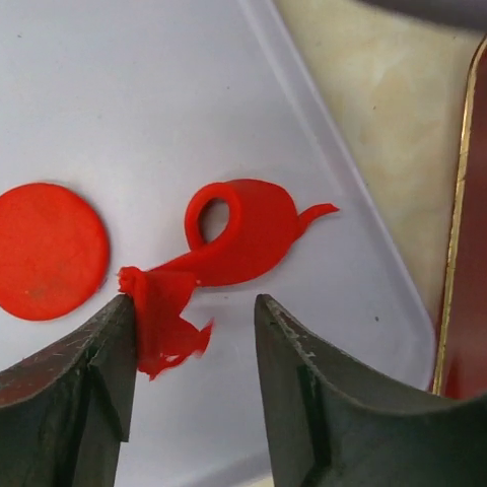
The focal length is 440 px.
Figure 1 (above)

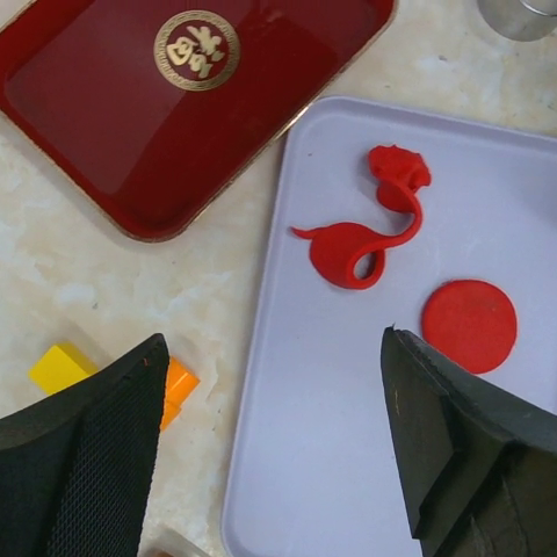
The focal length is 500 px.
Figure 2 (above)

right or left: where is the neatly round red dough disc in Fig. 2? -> Right.
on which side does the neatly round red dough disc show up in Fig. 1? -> Left.
